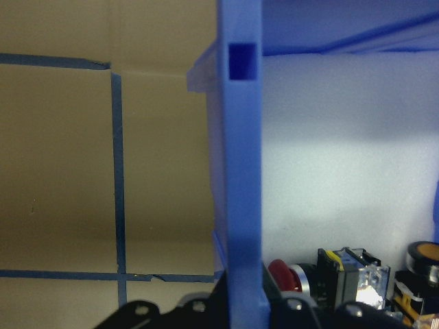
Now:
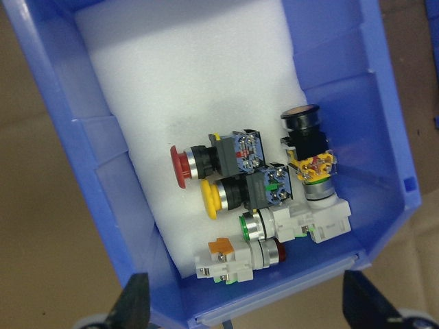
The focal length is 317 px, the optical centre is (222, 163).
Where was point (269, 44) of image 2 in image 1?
out of view
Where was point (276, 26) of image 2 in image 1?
out of view
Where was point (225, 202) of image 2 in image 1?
out of view
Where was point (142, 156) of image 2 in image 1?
out of view
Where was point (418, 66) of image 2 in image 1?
out of view
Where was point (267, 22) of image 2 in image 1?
out of view
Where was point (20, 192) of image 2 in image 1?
out of view
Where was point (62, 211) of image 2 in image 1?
out of view
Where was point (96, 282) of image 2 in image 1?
out of view
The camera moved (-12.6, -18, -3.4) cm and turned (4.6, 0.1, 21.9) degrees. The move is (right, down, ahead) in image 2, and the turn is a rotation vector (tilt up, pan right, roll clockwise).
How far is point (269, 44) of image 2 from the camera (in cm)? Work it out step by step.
Match in image 1: out of view, so can't triangulate
Depth ≈ 29.8 cm
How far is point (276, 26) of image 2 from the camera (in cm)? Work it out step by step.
Match in image 1: out of view, so can't triangulate
Depth ≈ 29.6 cm
